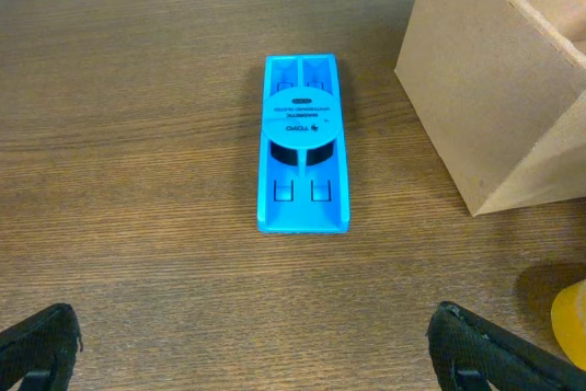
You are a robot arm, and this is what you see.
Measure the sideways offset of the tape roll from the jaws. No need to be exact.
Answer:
Laterally, the tape roll lies away from the gripper tips by 148 millimeters to the right.
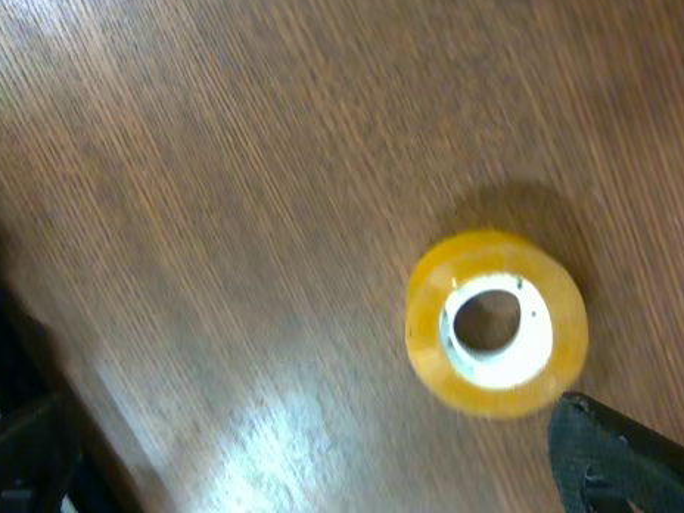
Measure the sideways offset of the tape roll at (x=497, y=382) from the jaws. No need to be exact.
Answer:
Laterally, the tape roll lies away from the gripper tips by 57 millimeters to the right.
